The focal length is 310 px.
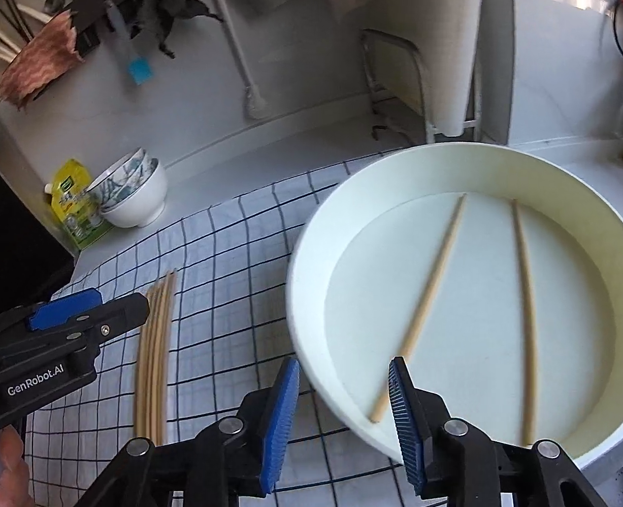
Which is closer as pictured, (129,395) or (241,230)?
(129,395)

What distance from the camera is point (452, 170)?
290mm

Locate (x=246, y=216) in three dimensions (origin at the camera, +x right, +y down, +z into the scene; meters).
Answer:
(-0.084, -0.049, 0.399)

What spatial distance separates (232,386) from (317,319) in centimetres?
10.7

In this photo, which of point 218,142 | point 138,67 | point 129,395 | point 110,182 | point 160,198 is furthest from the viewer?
point 218,142

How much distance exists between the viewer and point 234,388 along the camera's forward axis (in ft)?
0.860

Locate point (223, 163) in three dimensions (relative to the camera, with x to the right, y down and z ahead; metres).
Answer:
(-0.163, -0.167, 0.548)

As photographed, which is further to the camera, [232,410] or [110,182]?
[110,182]

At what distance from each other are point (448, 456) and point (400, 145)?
43.8cm

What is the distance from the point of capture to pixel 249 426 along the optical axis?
0.073 metres

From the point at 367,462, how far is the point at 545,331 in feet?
0.564

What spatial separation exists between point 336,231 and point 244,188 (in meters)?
0.244

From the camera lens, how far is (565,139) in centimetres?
30.7

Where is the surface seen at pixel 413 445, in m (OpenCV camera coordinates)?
(0.025, 0.048, 0.064)

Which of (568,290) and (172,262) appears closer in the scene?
(568,290)

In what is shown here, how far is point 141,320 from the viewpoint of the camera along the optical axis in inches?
6.13

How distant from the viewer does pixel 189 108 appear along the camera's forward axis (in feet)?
1.565

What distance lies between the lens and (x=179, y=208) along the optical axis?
19.71 inches

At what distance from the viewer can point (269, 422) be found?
7.4cm

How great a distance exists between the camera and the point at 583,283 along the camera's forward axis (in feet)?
0.653

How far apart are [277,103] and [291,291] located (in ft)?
1.354

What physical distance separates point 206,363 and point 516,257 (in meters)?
0.312

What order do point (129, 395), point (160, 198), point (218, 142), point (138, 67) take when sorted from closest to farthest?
point (129, 395), point (138, 67), point (160, 198), point (218, 142)
